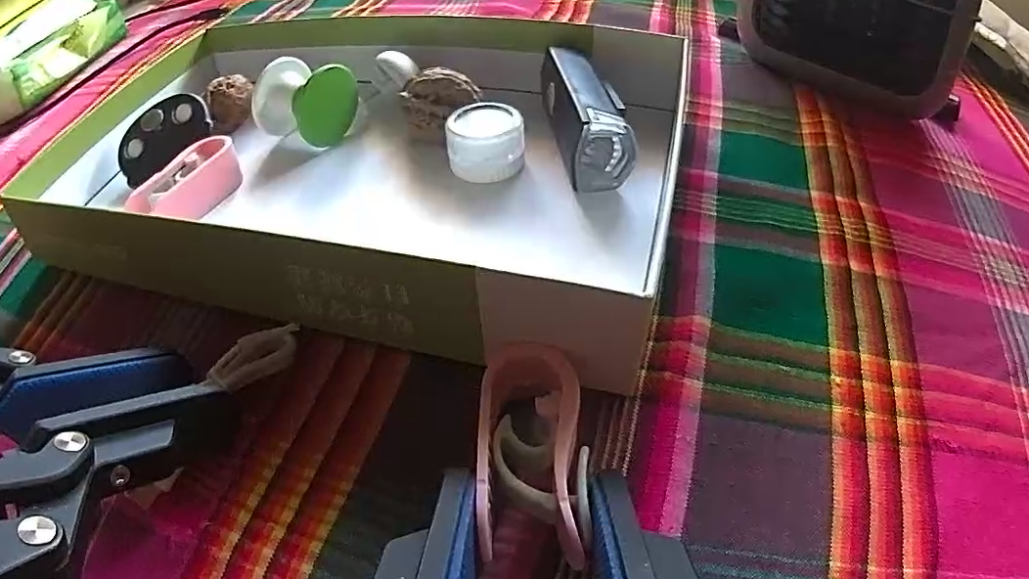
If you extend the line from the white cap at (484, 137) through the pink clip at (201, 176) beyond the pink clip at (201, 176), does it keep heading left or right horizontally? left
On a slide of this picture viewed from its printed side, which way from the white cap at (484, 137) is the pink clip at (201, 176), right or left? left
